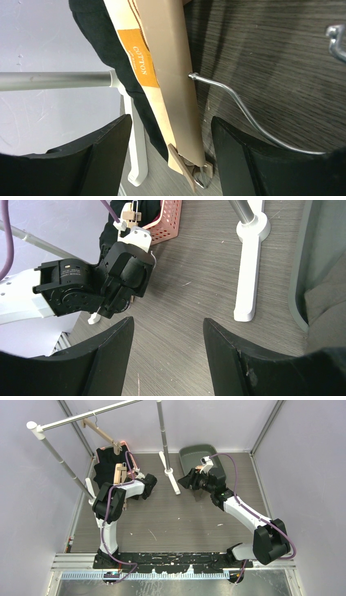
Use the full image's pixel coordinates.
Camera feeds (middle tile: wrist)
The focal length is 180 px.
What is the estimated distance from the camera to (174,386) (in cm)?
36.4

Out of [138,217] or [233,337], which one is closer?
[233,337]

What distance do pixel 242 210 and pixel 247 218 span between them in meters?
0.02

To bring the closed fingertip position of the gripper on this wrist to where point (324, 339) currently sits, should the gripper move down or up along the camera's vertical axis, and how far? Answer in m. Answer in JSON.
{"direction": "down", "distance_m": 0.025}

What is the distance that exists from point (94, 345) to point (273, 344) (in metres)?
0.28

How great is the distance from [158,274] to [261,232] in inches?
10.58

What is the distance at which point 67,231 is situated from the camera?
642 millimetres

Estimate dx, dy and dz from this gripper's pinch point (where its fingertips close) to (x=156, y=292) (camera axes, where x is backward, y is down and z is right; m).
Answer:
(-0.326, -0.037, -0.035)

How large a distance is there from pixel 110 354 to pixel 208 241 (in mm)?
387

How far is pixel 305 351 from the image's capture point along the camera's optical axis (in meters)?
0.25

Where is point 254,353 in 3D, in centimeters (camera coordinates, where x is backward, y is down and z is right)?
(-7.3, 2.2, 3.5)

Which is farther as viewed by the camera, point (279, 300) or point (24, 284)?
point (279, 300)

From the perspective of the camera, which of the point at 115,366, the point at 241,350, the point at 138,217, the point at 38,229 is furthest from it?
the point at 38,229

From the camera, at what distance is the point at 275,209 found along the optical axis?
342mm

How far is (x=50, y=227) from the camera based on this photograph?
1.994ft

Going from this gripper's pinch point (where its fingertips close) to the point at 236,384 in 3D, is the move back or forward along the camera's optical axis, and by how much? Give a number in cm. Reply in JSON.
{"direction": "back", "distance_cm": 7.4}

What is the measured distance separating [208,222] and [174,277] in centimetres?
16.0

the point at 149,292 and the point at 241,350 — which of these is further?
the point at 149,292

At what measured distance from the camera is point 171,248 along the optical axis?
1.611 ft

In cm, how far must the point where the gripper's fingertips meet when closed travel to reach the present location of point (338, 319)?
18.6

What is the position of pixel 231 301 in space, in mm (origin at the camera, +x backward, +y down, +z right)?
(-343, 3, 117)

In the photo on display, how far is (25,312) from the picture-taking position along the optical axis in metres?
0.25

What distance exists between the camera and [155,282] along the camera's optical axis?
1.609ft

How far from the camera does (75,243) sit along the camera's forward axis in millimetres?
674

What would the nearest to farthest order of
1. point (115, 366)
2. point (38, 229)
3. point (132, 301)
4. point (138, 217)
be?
point (115, 366)
point (138, 217)
point (132, 301)
point (38, 229)

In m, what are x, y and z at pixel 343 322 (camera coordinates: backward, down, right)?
(-0.184, 0.024, 0.181)

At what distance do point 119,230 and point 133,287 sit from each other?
0.14 meters
